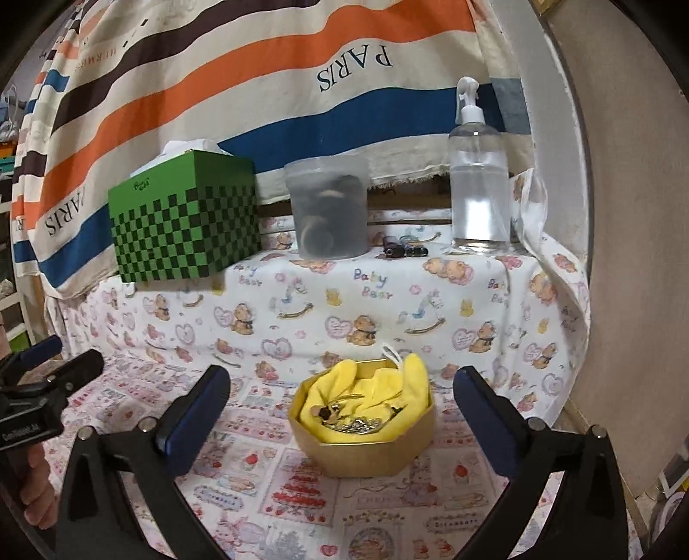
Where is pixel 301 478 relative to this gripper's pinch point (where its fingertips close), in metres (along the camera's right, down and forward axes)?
(-0.034, 0.111, 0.038)

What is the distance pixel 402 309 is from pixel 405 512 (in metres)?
0.18

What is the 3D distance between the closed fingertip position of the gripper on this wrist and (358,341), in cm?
14.4

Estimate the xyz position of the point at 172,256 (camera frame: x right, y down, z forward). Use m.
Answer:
(-0.186, -0.038, 0.244)

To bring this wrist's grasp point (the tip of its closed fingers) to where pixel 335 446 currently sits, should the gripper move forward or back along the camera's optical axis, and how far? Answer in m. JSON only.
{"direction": "forward", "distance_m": 0.027}

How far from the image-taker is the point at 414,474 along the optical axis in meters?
0.16

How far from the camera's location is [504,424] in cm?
6.2

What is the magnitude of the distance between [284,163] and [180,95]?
0.23m

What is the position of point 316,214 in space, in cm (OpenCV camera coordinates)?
(-2.7, -7.6, 25.6)

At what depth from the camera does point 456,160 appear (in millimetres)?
246

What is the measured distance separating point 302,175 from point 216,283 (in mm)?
149

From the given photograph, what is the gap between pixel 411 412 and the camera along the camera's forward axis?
0.613ft

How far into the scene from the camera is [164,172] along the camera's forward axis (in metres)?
0.21

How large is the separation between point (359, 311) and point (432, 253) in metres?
0.10

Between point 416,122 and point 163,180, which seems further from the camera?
point 416,122

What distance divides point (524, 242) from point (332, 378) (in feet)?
0.81

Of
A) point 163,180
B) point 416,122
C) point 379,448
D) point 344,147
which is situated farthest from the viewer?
point 344,147

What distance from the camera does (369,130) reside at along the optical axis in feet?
0.88

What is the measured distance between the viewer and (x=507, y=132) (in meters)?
0.21

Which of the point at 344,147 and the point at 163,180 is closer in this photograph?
the point at 163,180

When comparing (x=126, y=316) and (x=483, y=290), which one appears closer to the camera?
(x=483, y=290)

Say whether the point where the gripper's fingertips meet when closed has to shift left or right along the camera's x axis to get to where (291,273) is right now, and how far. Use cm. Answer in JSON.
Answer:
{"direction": "left", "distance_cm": 5.2}

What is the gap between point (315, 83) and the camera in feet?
0.91

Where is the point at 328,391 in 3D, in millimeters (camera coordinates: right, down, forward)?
(-14, 98, 243)

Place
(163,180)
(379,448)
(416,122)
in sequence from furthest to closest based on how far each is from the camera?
(416,122)
(163,180)
(379,448)

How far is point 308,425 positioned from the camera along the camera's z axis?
0.19 metres
